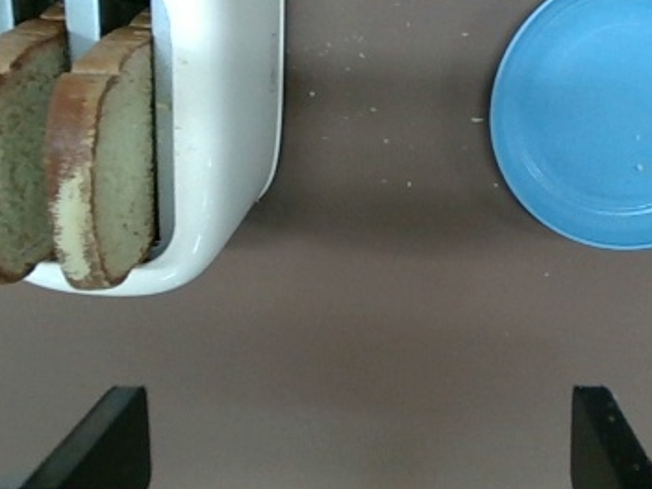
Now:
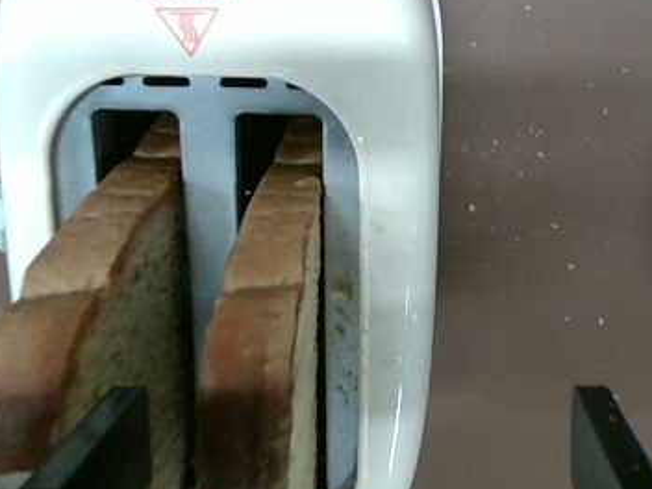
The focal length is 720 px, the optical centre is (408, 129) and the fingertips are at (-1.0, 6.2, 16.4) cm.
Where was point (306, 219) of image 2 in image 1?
[131, 47]
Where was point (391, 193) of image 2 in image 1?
[191, 40]
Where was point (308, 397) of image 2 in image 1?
[129, 153]
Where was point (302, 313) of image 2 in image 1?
[116, 90]
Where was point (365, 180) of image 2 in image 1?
[174, 31]
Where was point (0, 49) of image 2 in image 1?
out of view
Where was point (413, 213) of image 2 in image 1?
[208, 55]
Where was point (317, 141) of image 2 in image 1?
[150, 10]
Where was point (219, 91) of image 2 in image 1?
out of view
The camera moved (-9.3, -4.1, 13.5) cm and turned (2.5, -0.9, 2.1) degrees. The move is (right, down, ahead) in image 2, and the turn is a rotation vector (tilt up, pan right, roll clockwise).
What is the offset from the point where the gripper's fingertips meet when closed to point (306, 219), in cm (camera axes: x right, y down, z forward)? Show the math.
Match in image 1: (131, 47)
Lens distortion: small
Corrected for the turn = (131, 47) rotated by (-2.5, 0.9, -2.1) degrees = (143, 89)
Parallax in x = 143 - 306 = -163 px
Pixels from centre = 143 - 408 = -265 px
Depth = (focal length * move right - pixels from centre * move ahead) / parallax = (720 * (-9.3) - (-265) * 13.5) / (-163) = (-6696 - (-3577.5)) / (-163) = -3118.5 / (-163) = 19.1 cm
Right of the camera = (x - centre x) * depth / focal length = (306 - 408) * 19.1 / 720 = -2.7 cm
Down from the camera = (y - centre y) * depth / focal length = (219 - 129) * 19.1 / 720 = 2.4 cm
Offset = (right, down, depth) - fingertips = (-2.7, 2.4, 19.1) - (-1.0, 6.2, 16.4) = (-1.7, -3.8, 2.7) cm
Would closing now pinch that exact spot? no
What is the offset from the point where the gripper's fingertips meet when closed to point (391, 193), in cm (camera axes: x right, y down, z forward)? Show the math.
Match in image 1: (191, 40)
Lens distortion: small
Corrected for the turn = (191, 40) rotated by (-2.5, 0.9, -2.1) degrees = (202, 80)
Parallax in x = 202 - 391 = -189 px
Pixels from centre = 202 - 408 = -206 px
Depth = (focal length * move right - pixels from centre * move ahead) / parallax = (720 * (-9.3) - (-206) * 13.5) / (-189) = (-6696 - (-2781)) / (-189) = -3915 / (-189) = 20.7 cm
Right of the camera = (x - centre x) * depth / focal length = (391 - 408) * 20.7 / 720 = -0.5 cm
Down from the camera = (y - centre y) * depth / focal length = (193 - 129) * 20.7 / 720 = 1.8 cm
Offset = (right, down, depth) - fingertips = (-0.5, 1.8, 20.7) - (-1.0, 6.2, 16.4) = (0.5, -4.4, 4.3) cm
Would closing now pinch that exact spot? no
